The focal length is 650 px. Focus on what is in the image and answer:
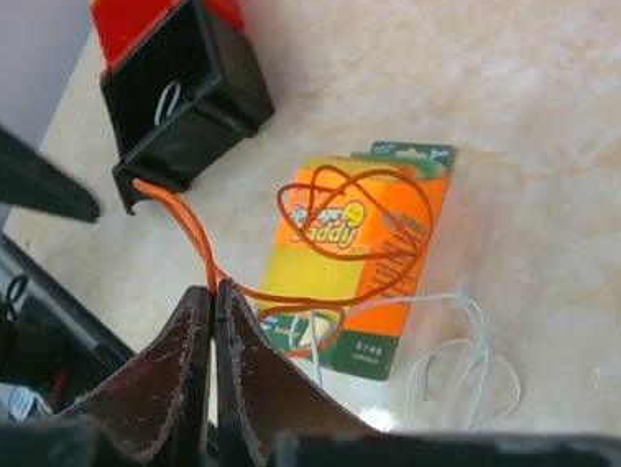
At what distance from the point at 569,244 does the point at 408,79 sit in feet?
0.562

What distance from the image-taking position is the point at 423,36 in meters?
0.483

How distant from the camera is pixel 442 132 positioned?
0.450 m

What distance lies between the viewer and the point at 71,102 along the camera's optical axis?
2.617 ft

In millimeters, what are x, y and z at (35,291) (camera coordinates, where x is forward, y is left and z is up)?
(709, 315, -68)

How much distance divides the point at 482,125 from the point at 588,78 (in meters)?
0.067

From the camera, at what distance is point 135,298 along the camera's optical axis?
60.3cm

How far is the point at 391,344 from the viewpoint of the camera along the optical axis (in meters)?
0.418

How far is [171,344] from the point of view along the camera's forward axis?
10.3cm

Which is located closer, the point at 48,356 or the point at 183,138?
the point at 183,138

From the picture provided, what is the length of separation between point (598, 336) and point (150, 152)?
1.176 feet

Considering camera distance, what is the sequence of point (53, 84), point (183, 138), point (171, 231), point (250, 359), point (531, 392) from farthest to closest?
point (53, 84) > point (171, 231) > point (183, 138) > point (531, 392) > point (250, 359)

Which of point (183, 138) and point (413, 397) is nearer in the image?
point (413, 397)

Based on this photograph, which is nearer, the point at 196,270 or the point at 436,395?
the point at 436,395

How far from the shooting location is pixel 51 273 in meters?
0.708

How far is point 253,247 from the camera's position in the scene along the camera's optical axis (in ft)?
1.734

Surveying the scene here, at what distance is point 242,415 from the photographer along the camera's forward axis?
7.7 cm

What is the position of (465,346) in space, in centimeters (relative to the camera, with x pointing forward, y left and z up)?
(40.0, -9.1, -6.7)

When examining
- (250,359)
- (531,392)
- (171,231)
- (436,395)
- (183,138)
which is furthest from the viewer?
(171,231)

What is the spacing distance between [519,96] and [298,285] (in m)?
0.186

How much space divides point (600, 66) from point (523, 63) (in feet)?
0.156

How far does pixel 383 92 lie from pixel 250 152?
0.133 m

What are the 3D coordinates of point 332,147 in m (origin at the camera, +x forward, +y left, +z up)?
(0.506, -0.016, 0.067)
